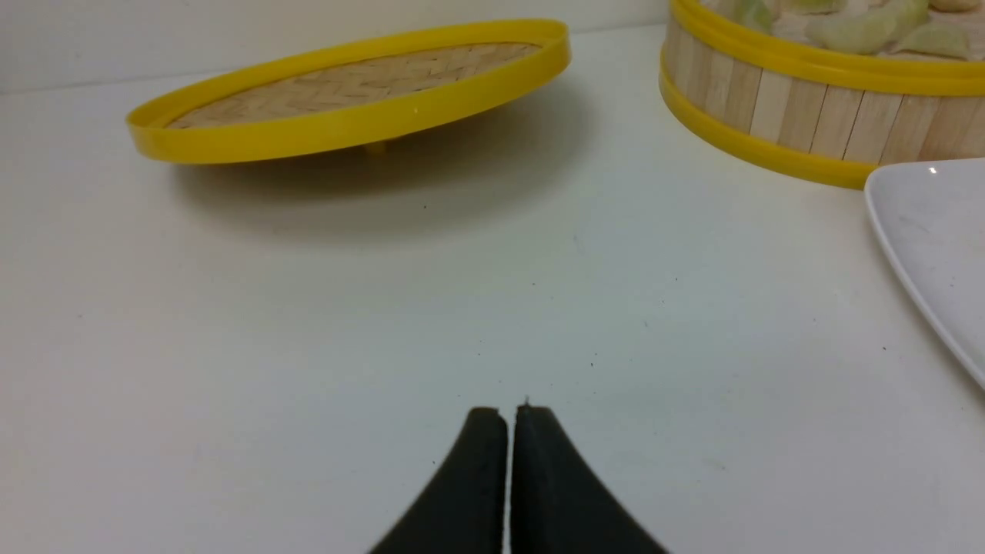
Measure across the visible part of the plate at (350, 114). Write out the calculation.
Physical span ≈ 22.9 cm
Opposite edges: (133, 140), (569, 53)
Span in the image = sqrt((569 - 133)^2 + (140 - 53)^2) = 445 px
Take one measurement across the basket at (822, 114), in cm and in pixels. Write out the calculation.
Physical span ≈ 7.3 cm
Opposite edges: (805, 179), (833, 52)
Span in the image = sqrt((833 - 805)^2 + (179 - 52)^2) = 130 px
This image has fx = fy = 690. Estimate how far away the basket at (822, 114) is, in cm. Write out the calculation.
Distance from the camera = focal length * physical span / span in the image = 690 * 7.3 / 130 = 38.7 cm
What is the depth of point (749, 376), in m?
0.294
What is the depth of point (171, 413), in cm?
28.9
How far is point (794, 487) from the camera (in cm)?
25.5
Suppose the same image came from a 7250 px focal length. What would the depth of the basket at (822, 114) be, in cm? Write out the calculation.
Distance from the camera = focal length * physical span / span in the image = 7250 * 7.3 / 130 = 407.1 cm
